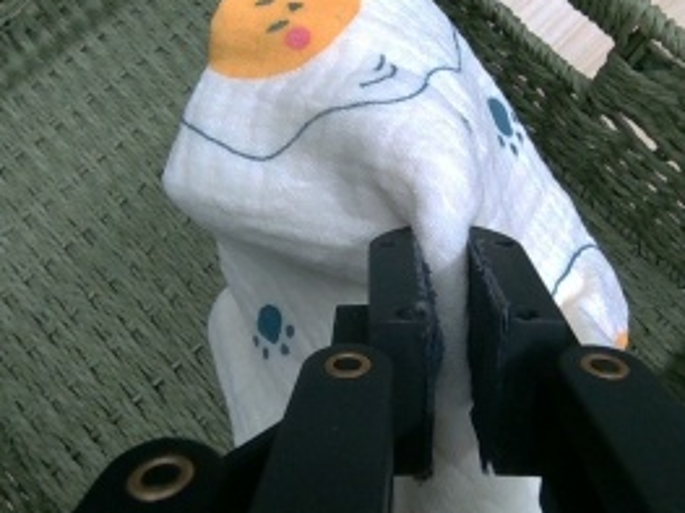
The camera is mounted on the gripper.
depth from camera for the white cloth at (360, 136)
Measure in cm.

Around 11 centimetres.

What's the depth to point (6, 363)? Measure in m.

Around 0.26 metres.

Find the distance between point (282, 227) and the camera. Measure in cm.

Around 12 centimetres.

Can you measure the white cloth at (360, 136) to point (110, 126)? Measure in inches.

Around 8 inches.

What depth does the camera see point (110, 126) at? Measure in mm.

Around 277 millimetres.

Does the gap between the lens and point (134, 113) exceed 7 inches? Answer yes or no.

Yes.

